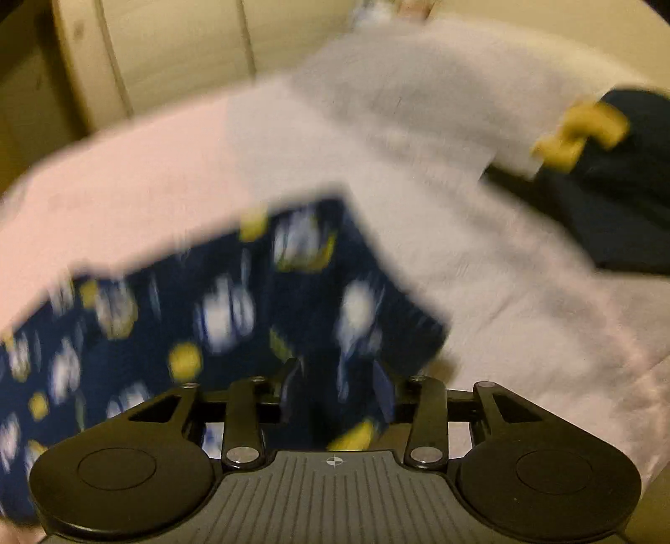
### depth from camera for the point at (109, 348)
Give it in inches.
approx. 9.3 in

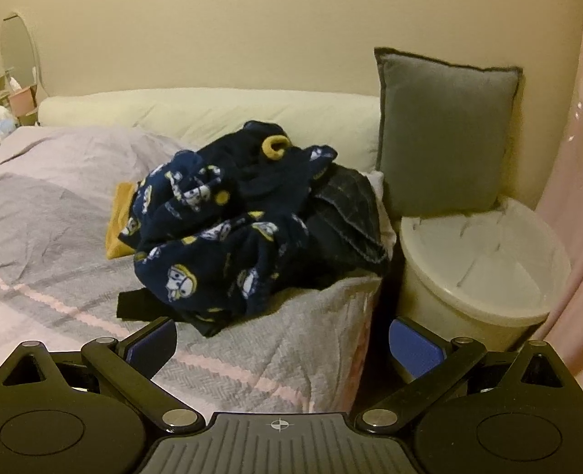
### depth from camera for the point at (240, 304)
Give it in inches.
approx. 22.8 in

